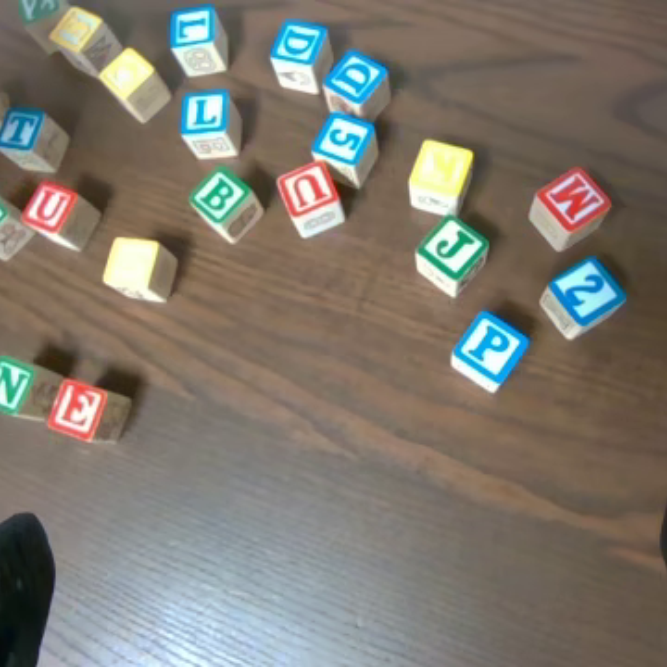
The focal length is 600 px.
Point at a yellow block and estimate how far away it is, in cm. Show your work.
Position in the image: (445, 160)
Edges: (418, 161), (468, 175)
Apparent size = √((468 - 418)² + (175 - 161)²) = 52 px
True size ≈ 3.0 cm
Distance from the camera = focal length · true size / apparent size = 600 · 3.0 / 52 = 34.6 cm
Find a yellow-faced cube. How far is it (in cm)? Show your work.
Position in the image: (141, 265)
Edges: (107, 260), (172, 276)
Apparent size = √((172 - 107)² + (276 - 260)²) = 67 px
True size ≈ 3.9 cm
Distance from the camera = focal length · true size / apparent size = 600 · 3.9 / 67 = 34.9 cm
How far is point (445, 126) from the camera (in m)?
0.385
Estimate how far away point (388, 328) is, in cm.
35.8
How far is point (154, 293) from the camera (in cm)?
36.8
